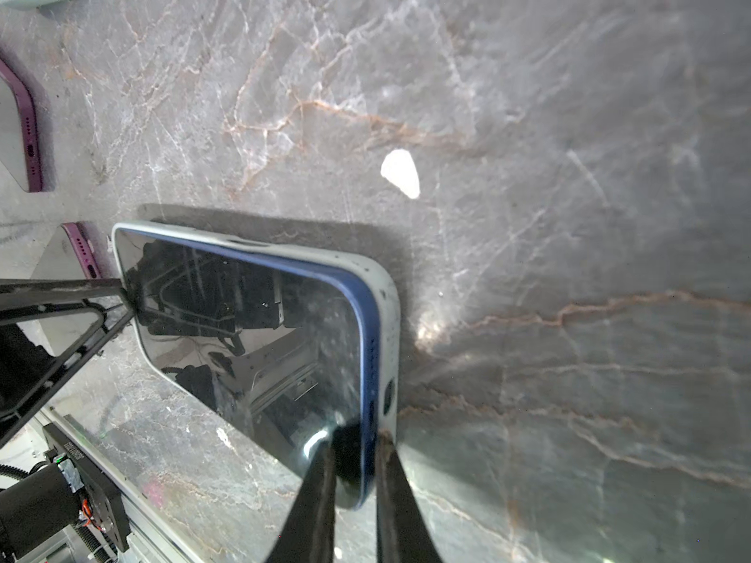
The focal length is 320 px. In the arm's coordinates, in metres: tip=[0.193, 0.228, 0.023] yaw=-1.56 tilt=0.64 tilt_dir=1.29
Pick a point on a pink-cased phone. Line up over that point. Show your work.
Pink-cased phone: at (23, 96)
Spot straight below the gripper: (351, 459)
Error right in the picture ≈ -0.252 m
Error up in the picture ≈ 0.117 m
Picture right, in the arm's axes = (cos(yaw), sin(yaw)) = (cos(-1.56), sin(-1.56)) = (0.011, -1.000)
Picture up, in the arm's axes = (-sin(yaw), cos(yaw)) = (1.000, 0.011)
Move = error right * picture right + error up * picture up = -0.252 * (0.011, -1.000) + 0.117 * (1.000, 0.011) = (0.114, 0.253) m
Goal = tip + move = (0.193, 0.228) + (0.114, 0.253) = (0.307, 0.481) m
Distance to move = sqrt(0.114^2 + 0.253^2) = 0.277 m
Lined up already (within 0.02 m)? 0.277 >= 0.02, so no
